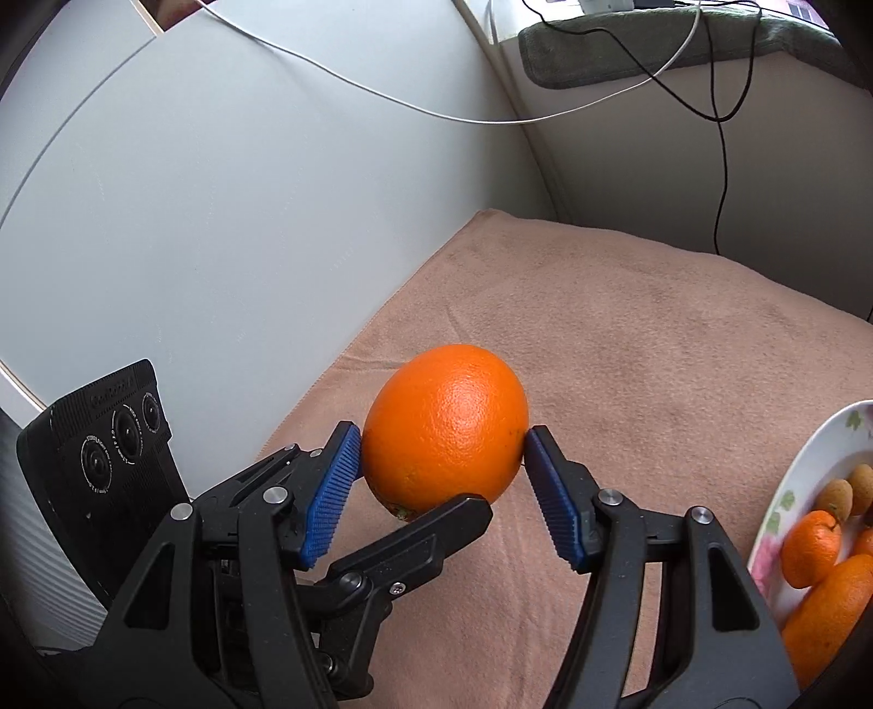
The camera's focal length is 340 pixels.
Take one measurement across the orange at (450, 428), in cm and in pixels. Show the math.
Actual size ≈ 6.1 cm
Endpoints: (361, 447), (528, 412)
Apparent size = √((528 - 361)² + (447 - 412)²) = 171 px
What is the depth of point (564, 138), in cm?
34.8
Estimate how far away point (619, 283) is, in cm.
23.0
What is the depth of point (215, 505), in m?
0.071
